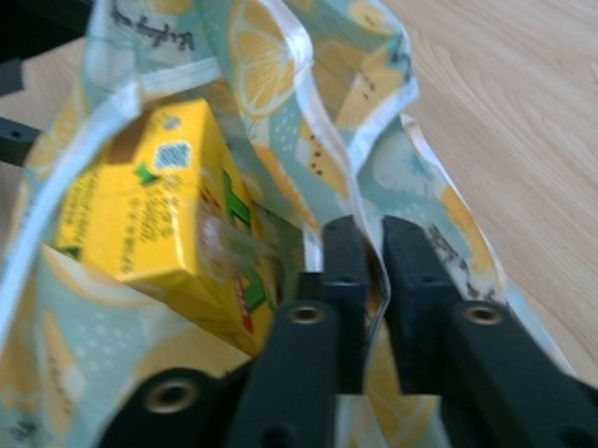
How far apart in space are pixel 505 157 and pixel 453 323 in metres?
0.201

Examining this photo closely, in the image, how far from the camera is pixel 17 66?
371 mm

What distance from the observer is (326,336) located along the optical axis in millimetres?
64

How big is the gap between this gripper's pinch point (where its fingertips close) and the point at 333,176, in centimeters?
2.2

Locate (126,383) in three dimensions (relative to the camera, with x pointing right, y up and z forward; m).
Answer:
(-0.035, -0.032, 0.085)

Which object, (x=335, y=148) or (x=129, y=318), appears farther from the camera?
(x=335, y=148)

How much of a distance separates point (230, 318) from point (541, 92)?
0.259 meters

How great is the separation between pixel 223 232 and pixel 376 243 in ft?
0.127

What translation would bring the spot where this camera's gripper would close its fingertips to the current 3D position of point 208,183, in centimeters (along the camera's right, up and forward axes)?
(-4.5, 1.8, 1.2)

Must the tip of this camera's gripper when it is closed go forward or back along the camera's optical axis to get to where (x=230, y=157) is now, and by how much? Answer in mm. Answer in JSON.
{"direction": "forward", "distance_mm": 23}

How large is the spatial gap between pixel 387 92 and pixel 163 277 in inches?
3.69

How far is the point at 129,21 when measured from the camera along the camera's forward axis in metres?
0.127

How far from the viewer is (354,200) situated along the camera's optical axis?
0.365 feet

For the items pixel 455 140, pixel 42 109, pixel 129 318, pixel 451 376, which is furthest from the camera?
pixel 42 109

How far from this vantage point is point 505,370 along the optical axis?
5.3cm

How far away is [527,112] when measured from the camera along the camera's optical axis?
24.7 cm

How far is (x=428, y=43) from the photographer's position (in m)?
0.298

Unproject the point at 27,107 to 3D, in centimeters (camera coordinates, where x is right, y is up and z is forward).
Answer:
(-21.3, 9.2, 33.7)

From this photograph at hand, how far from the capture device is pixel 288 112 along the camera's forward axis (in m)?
0.119

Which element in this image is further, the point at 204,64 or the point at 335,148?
the point at 204,64

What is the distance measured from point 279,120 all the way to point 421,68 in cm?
20.5

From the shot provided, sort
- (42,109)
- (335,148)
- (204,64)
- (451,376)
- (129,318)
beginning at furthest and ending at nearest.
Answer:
(42,109)
(204,64)
(335,148)
(129,318)
(451,376)

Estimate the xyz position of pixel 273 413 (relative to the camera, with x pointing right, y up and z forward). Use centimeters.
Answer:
(-0.3, -2.3, 4.9)

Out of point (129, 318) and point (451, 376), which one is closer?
point (451, 376)

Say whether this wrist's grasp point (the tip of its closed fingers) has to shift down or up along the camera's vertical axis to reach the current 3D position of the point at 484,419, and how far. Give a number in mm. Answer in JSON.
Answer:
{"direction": "down", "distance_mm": 20}

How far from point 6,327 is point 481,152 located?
23.5 cm

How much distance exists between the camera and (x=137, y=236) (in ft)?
0.358
